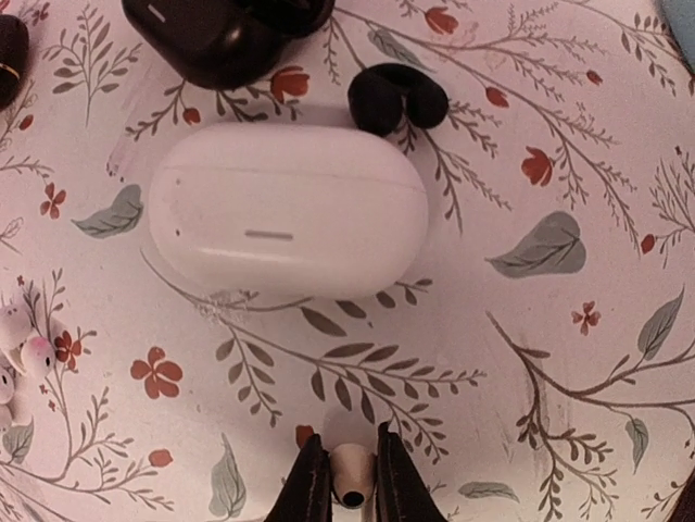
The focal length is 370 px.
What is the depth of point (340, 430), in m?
0.097
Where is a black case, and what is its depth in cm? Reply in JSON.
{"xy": [212, 38], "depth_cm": 7.6}
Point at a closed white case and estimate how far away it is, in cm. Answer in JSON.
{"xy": [287, 209], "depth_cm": 7.5}
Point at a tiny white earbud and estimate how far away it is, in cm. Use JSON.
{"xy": [351, 474], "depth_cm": 8.1}
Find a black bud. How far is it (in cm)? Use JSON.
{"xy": [396, 98], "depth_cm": 8.8}
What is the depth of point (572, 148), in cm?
10.0
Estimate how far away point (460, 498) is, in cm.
9.7
